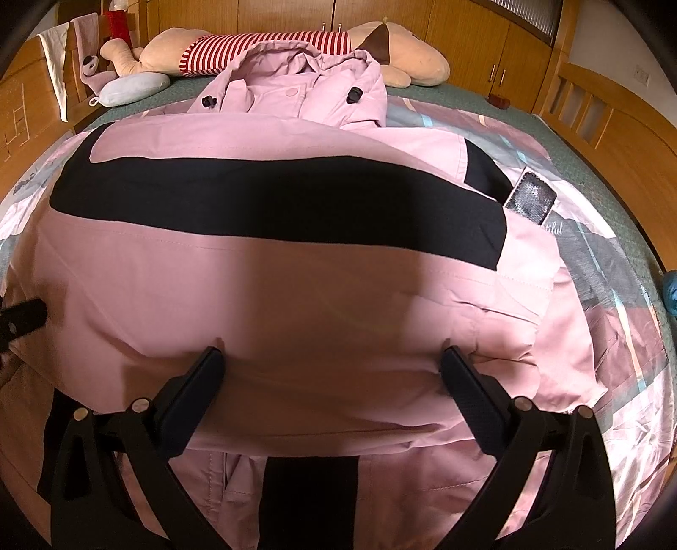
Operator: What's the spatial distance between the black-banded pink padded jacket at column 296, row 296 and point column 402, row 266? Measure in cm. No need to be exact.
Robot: ~5 cm.
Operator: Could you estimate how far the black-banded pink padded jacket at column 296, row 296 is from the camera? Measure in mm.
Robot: ~108 mm.
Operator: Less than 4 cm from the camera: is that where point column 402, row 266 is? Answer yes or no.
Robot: No.
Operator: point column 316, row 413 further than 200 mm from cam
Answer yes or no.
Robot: No.
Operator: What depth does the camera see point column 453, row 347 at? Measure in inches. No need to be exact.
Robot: ~4 in.
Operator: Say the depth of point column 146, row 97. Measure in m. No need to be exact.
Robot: ~0.55 m.
